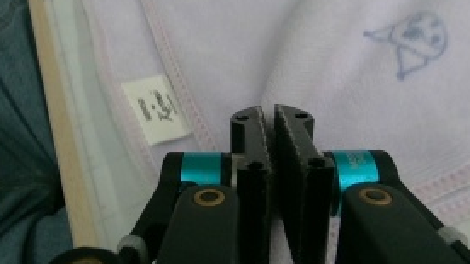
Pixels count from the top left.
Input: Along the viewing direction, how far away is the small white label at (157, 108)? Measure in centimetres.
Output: 14.6
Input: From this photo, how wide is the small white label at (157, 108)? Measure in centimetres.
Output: 1.6
